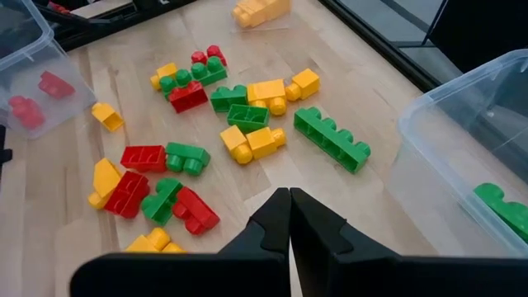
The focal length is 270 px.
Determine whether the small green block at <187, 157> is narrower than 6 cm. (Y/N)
Y
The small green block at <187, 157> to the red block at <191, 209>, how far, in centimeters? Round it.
Somewhere around 9 cm.
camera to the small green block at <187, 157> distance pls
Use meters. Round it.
I'd estimate 0.41 m.
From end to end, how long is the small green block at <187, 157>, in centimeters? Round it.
Estimated 6 cm.
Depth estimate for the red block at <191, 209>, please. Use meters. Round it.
Somewhere near 0.36 m.
